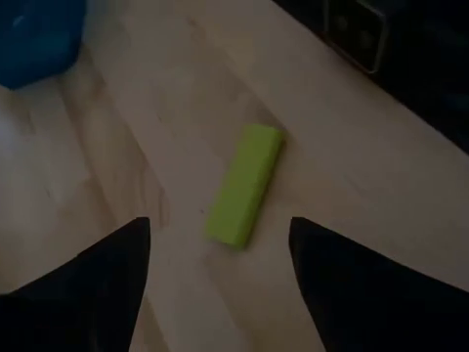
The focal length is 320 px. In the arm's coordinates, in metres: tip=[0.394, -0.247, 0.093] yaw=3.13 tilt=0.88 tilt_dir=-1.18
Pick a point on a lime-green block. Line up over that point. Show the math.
Lime-green block: at (233, 214)
Spot straight below the gripper: (277, 270)
Error right in the image ≈ -0.019 m
Error up in the image ≈ 0.033 m
Image right, in the arm's axes = (cos(yaw), sin(yaw)) = (cos(3.13), sin(3.13)) = (-1.000, 0.012)
Image up, in the arm's axes = (-sin(yaw), cos(yaw)) = (-0.012, -1.000)
Move = error right * image right + error up * image up = -0.019 * (-1.000, 0.012) + 0.033 * (-0.012, -1.000) = (0.019, -0.033) m
New position = tip + move = (0.394, -0.247) + (0.019, -0.033) = (0.413, -0.280) m
Distance to move = sqrt(0.019^2 + (-0.033)^2) = 0.038 m
Lined up before the move (within 0.02 m)? 0.038 >= 0.02, so no
